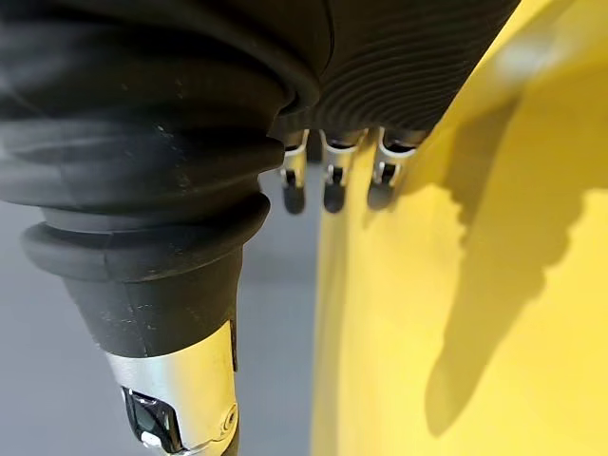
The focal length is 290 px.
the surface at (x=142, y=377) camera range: 3in.
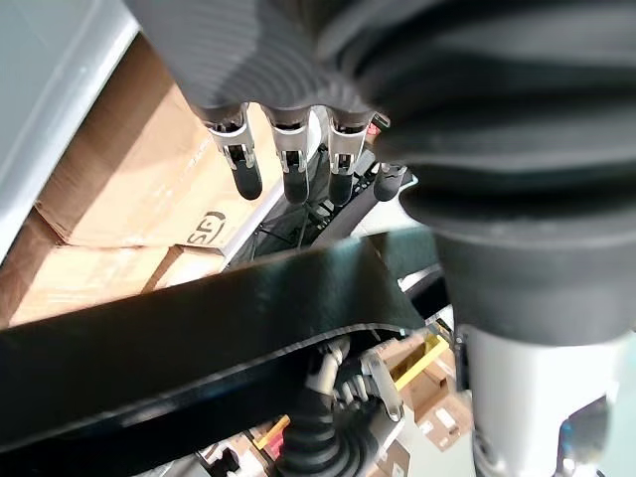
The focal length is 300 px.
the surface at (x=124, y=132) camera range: 11in.
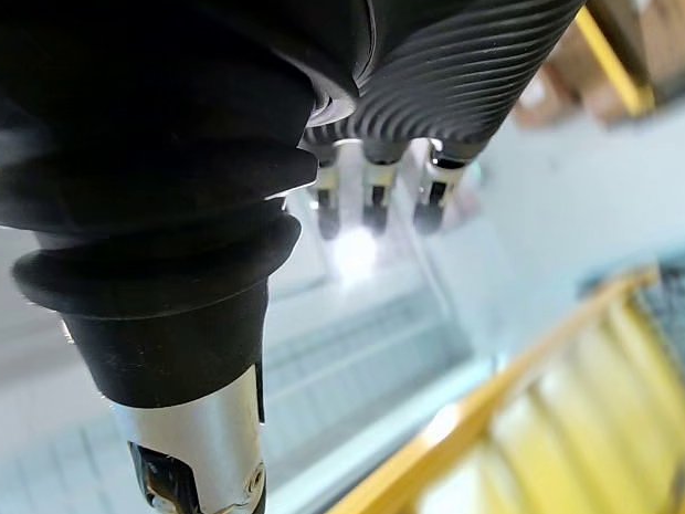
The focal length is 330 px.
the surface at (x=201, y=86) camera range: 2in.
